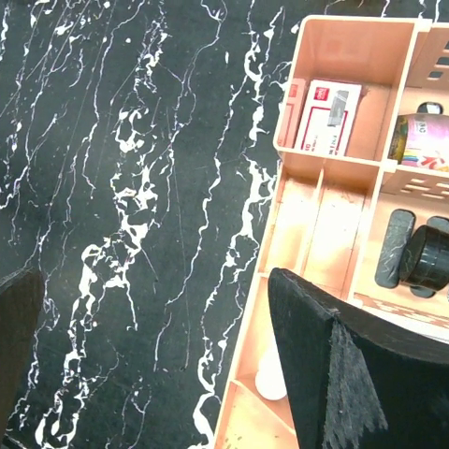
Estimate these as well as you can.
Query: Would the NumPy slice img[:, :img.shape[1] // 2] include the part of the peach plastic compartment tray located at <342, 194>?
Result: No
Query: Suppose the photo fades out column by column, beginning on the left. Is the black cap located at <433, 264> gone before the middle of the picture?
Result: No
